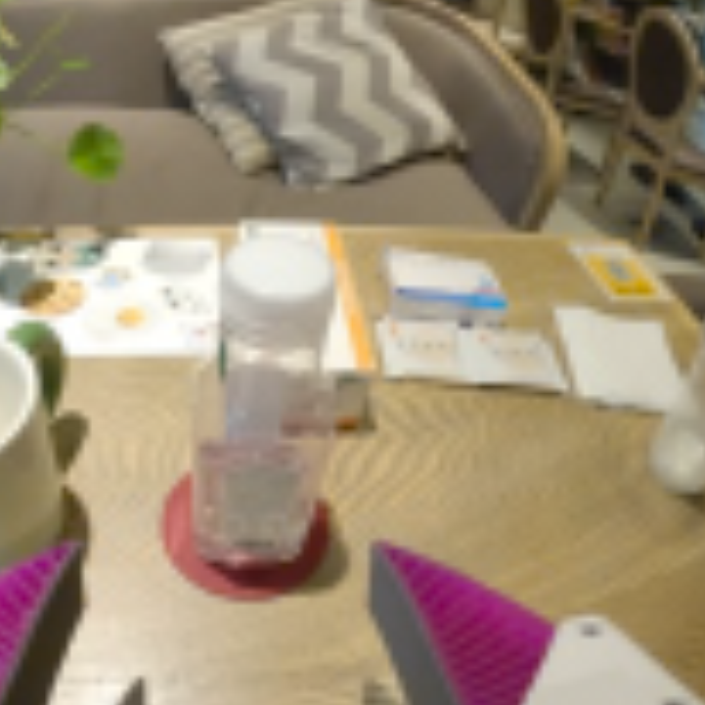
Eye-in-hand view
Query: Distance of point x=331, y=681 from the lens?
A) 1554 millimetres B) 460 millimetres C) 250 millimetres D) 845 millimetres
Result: C
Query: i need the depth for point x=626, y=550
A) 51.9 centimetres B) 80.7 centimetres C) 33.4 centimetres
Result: C
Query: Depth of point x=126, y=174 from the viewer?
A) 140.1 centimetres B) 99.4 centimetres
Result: B
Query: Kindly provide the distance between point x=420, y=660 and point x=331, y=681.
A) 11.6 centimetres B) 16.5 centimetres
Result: B
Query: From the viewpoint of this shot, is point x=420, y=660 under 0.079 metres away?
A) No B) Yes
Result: A
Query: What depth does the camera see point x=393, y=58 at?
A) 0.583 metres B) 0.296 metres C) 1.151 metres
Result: C
